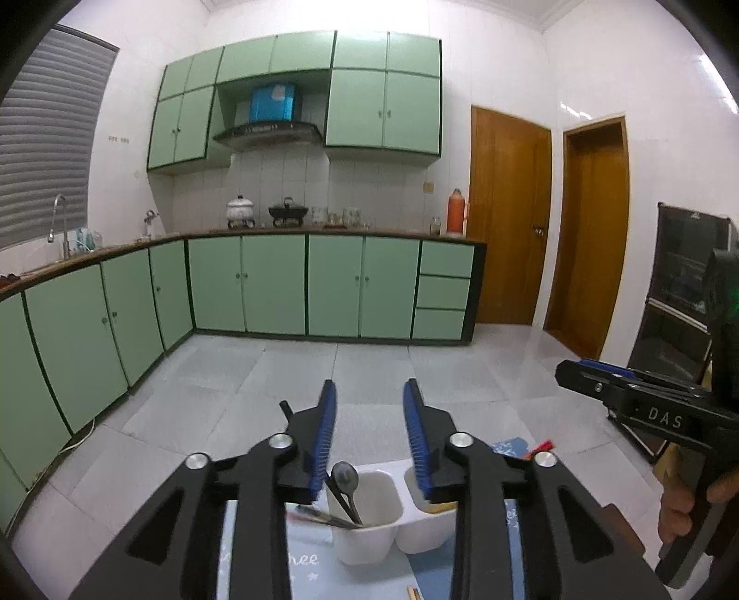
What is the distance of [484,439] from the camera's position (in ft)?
3.653

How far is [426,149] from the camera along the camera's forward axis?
5.356 ft

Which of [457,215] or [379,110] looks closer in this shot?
[379,110]

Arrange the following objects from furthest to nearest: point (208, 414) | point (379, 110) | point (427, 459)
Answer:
point (379, 110)
point (208, 414)
point (427, 459)

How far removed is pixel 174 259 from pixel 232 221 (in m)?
0.523

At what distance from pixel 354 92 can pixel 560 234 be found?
2131 millimetres

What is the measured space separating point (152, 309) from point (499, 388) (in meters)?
2.140

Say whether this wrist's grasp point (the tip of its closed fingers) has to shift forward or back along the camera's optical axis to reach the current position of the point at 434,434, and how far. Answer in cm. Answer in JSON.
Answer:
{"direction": "back", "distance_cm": 4.1}

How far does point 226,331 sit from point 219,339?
94 mm

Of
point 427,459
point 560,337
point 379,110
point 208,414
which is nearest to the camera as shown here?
point 427,459

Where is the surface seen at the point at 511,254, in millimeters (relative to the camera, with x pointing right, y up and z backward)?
(1300, 546, -2334)

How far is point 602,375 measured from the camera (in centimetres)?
12.8

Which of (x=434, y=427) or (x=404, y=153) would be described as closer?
(x=434, y=427)

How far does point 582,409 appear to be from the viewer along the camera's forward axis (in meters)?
1.246

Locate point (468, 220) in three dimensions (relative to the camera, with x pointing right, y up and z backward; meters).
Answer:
(0.843, 0.796, -2.229)

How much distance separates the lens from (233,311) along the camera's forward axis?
6.185 feet

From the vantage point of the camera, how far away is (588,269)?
6.440 feet

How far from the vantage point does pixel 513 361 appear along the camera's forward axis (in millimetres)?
1825

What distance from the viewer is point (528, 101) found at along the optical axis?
180.7 cm

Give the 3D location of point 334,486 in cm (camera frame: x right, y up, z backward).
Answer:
(-3.4, -17.0, -24.1)

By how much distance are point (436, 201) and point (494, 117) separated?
1033 millimetres

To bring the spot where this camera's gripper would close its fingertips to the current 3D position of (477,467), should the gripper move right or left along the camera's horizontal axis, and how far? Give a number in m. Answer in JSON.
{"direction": "right", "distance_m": 0.032}

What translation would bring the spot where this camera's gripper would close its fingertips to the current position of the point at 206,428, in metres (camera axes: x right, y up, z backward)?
(-0.729, -0.476, -0.912)

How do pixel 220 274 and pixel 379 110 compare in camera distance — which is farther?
pixel 220 274

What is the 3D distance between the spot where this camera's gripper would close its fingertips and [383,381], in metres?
1.472

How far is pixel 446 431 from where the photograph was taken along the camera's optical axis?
9.1 cm

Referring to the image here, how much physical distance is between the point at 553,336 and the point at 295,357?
7.481 feet
